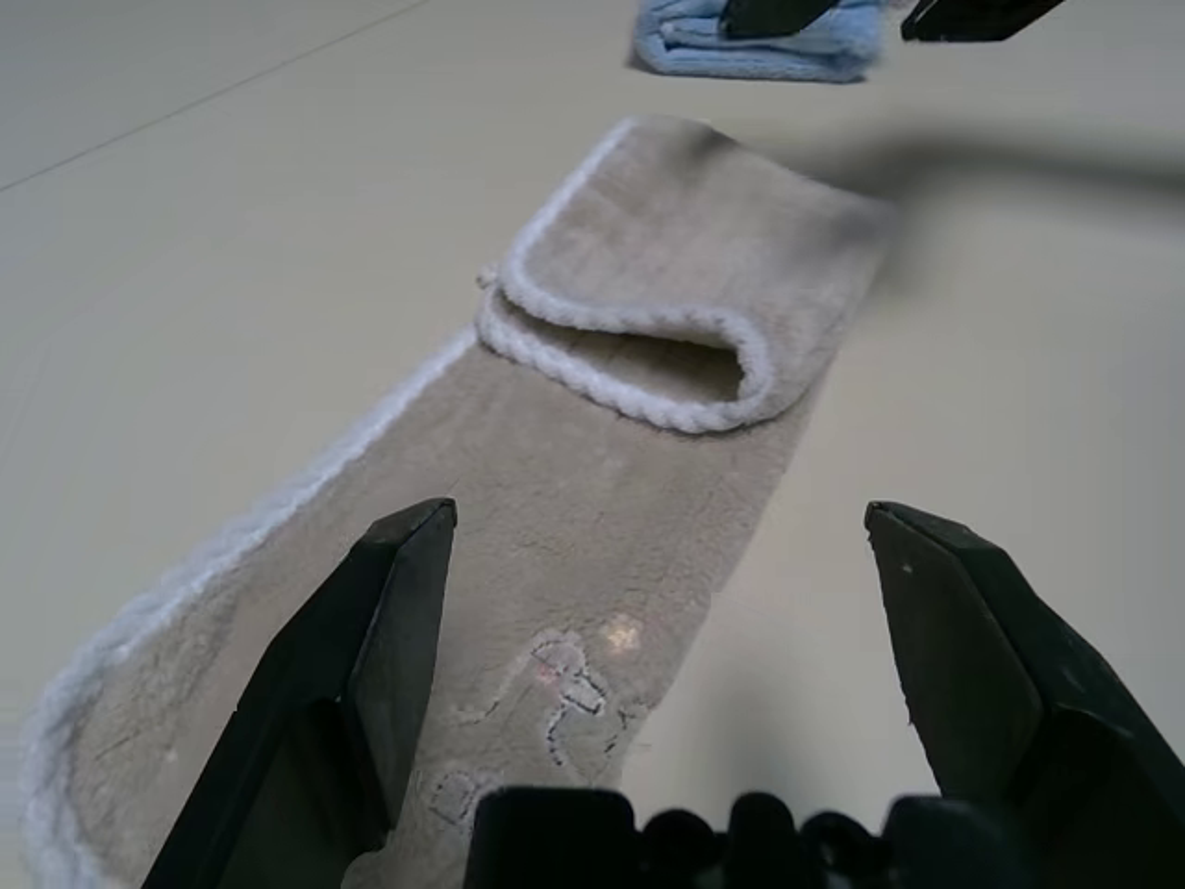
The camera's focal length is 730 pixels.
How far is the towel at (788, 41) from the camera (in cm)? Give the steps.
Physical size ~ 14.8 cm
Edges: (636, 41), (878, 41)
Size in the image = 878 - 636 = 242 px
Depth = focal length * physical size / size in the image = 730 * 14.8 / 242 = 44.6 cm
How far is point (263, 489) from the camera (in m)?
0.23
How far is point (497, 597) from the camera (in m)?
0.20
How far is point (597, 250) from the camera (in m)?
0.28
